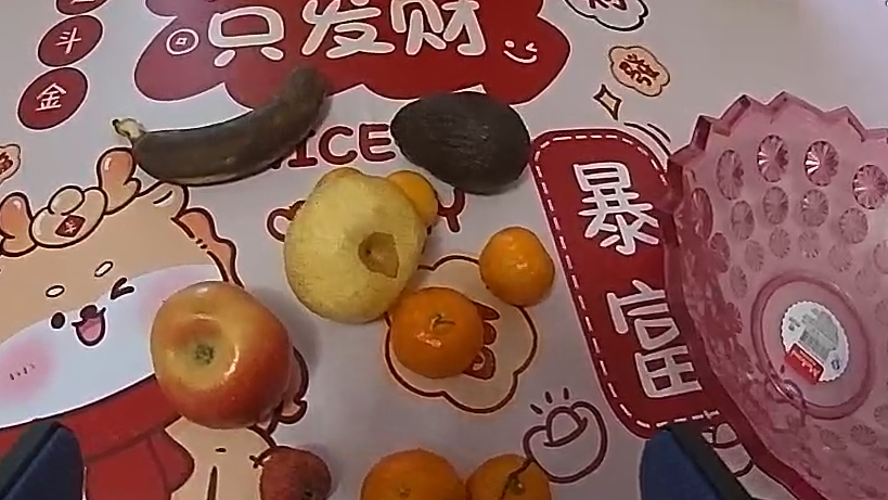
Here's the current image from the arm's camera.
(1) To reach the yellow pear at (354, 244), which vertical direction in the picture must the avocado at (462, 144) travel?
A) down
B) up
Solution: A
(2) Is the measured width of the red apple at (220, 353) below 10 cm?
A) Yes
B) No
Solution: A
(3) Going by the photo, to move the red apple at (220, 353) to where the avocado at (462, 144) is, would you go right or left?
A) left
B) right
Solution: B
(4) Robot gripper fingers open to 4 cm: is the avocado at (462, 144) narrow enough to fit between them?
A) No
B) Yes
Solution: A
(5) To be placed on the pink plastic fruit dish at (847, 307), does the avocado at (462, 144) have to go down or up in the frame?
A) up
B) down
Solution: B
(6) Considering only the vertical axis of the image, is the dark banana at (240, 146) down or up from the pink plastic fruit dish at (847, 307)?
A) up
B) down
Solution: A
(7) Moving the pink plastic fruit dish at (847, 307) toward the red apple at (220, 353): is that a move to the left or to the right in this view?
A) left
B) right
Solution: A
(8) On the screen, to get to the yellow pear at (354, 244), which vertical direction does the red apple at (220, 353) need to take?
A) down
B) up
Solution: B
